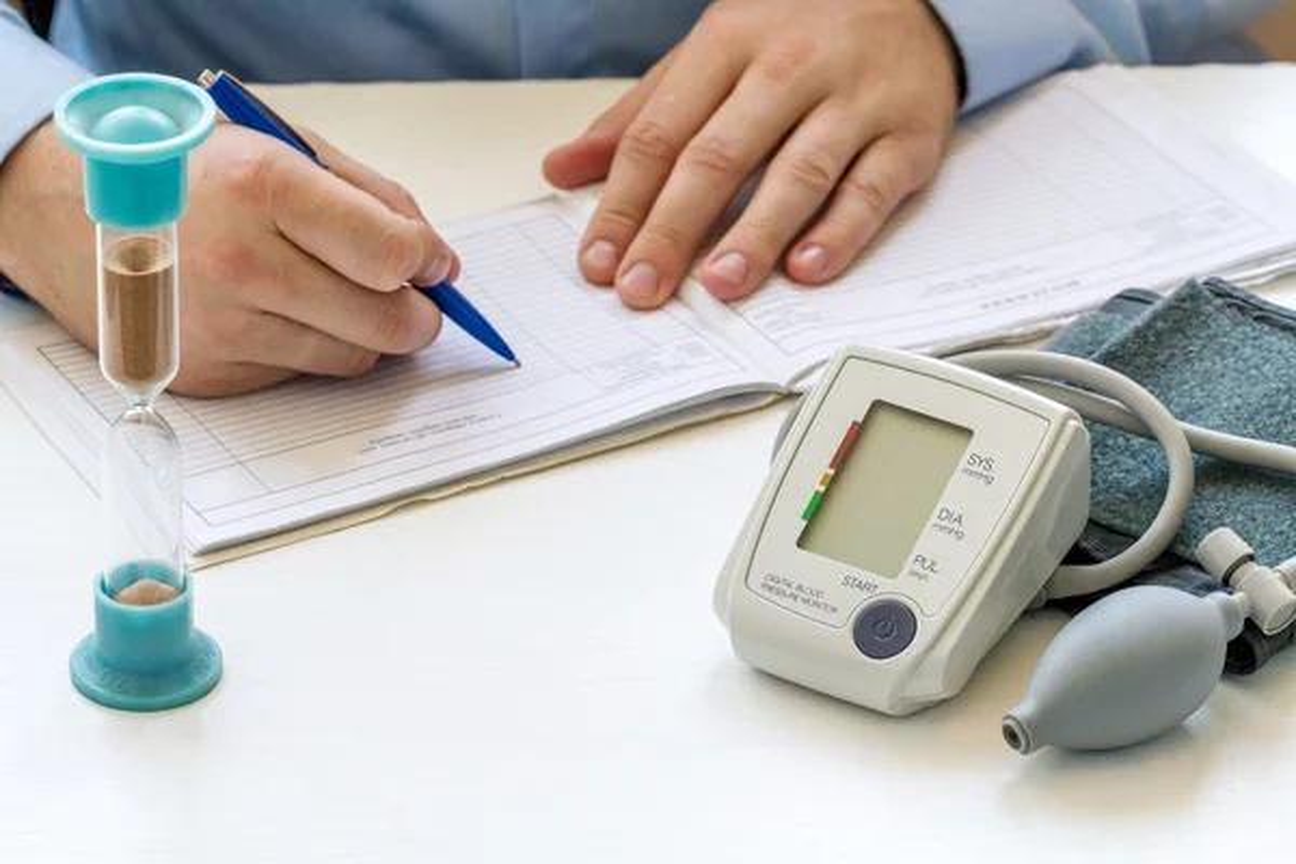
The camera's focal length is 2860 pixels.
> Which is further off, the pen clip at column 260, row 106 or the teal hourglass base ring at column 145, row 651?
the pen clip
> Which is further off, the blue ballpoint pen at column 284, row 132 or the sand timer at column 141, row 372?
the blue ballpoint pen
> Which is further off, point column 420, row 413 or point column 344, row 668?
point column 420, row 413
> If I drew a straight line from the pen clip at column 260, row 106 to the blue ballpoint pen at column 284, row 132, how long would it be?
1.0 cm
